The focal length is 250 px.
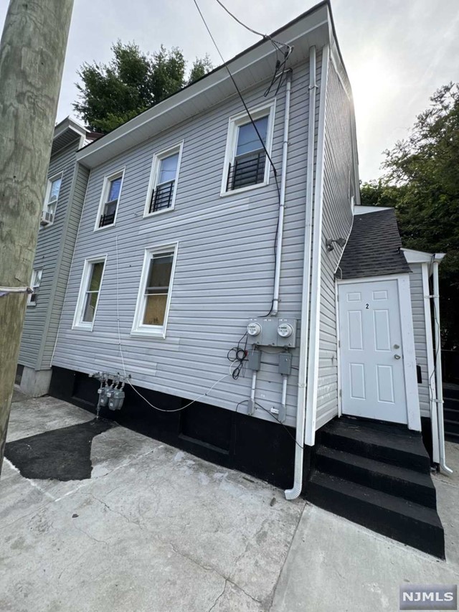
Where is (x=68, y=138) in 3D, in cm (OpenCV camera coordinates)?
(-491, -512, 755)

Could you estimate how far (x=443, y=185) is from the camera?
25.4 feet

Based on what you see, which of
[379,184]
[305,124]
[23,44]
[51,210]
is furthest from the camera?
[379,184]

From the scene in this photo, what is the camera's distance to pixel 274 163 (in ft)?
12.8

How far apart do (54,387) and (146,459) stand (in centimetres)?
414

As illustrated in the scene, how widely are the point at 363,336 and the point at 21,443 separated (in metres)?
5.62

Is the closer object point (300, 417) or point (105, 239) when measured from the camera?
point (300, 417)

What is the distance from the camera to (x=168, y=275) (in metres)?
4.91

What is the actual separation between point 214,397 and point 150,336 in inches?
69.0

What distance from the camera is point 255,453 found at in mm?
3236

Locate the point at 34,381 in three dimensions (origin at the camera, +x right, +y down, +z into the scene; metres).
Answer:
(-4.79, 1.85, 6.09)

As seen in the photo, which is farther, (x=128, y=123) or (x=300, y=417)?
(x=128, y=123)

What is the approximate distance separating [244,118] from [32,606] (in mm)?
6295

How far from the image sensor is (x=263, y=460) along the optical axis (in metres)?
3.17

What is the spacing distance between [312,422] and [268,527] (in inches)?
42.8

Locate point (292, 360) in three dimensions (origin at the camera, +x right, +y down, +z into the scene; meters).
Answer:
(0.79, 0.69, 3.12)

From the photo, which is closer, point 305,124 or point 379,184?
point 305,124

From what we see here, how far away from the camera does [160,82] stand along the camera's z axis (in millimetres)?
14086

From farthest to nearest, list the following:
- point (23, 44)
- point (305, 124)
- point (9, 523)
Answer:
1. point (305, 124)
2. point (9, 523)
3. point (23, 44)

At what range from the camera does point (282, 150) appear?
3859 mm

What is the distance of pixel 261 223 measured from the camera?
3.80 meters

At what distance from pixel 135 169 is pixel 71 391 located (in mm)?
5546

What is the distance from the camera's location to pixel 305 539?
7.48 feet
